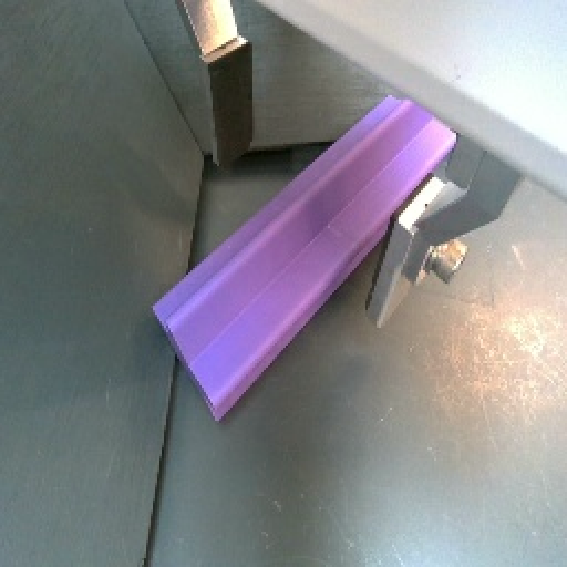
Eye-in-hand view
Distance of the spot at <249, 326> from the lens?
12.7 centimeters

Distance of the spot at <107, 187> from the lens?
14.8 centimeters

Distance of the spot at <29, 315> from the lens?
11.0 centimeters

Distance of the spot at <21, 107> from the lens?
13.1 centimeters

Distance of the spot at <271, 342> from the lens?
12.5 centimeters

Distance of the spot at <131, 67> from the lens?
18.2 centimeters

